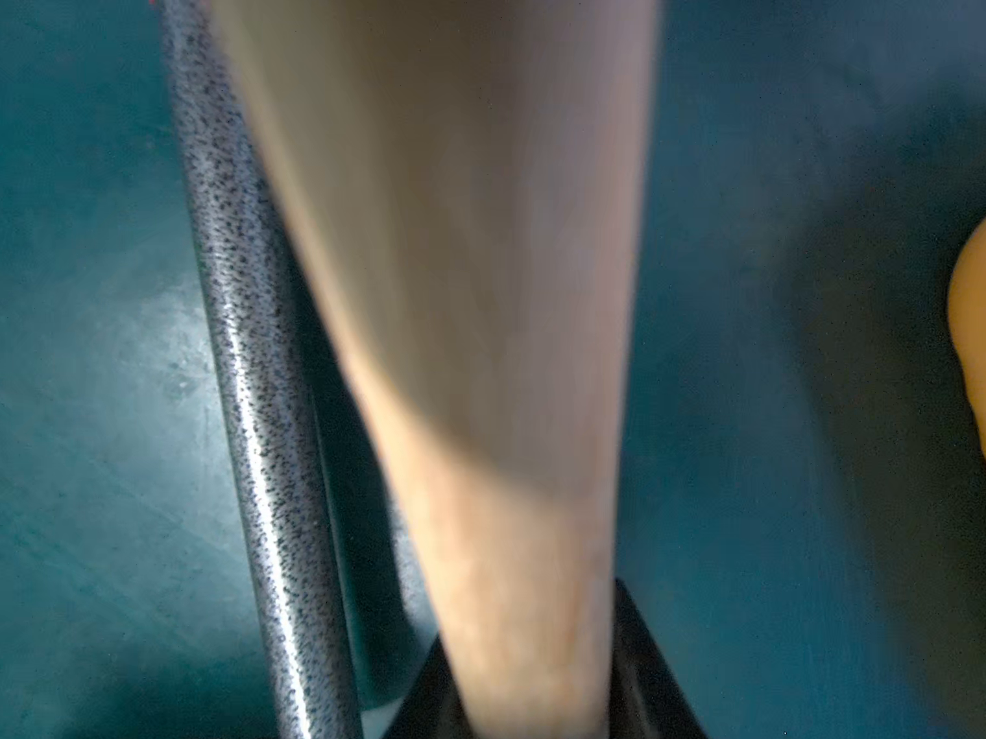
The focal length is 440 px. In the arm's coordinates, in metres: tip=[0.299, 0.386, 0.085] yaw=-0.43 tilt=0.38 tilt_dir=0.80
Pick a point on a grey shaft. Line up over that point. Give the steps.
Grey shaft: at (240, 238)
Going straight down, the gripper lands at: (508, 503)
Offset right in the picture ≈ -0.074 m
Offset up in the picture ≈ 0.083 m
Picture right, in the arm's axes = (cos(yaw), sin(yaw)) = (cos(-0.43), sin(-0.43)) = (0.909, -0.417)
Picture up, in the arm's axes = (-sin(yaw), cos(yaw)) = (0.417, 0.909)
Move = offset right * picture right + offset up * picture up = -0.074 * (0.909, -0.417) + 0.083 * (0.417, 0.909) = (-0.033, 0.106) m
New position = tip + move = (0.299, 0.386) + (-0.033, 0.106) = (0.266, 0.492) m
Distance to move = sqrt((-0.033)^2 + 0.106^2) = 0.111 m
Lined up before moving (within 0.02 m)? 0.111 >= 0.02, so no
